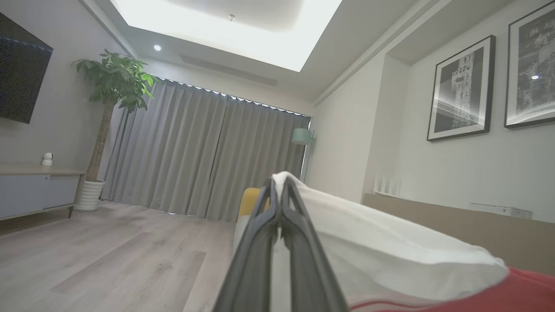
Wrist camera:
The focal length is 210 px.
What's the camera depth reading for the spot at (x=98, y=47), in centimetres? Just the number. 244
What's the camera depth reading for the spot at (x=390, y=54), in centimetres? Just the number. 187
What's the camera depth reading for the spot at (x=195, y=60), in centimetres? Just the number. 328
What's the camera depth reading for the potted plant at (x=112, y=86), in centimetres? Just the number. 246
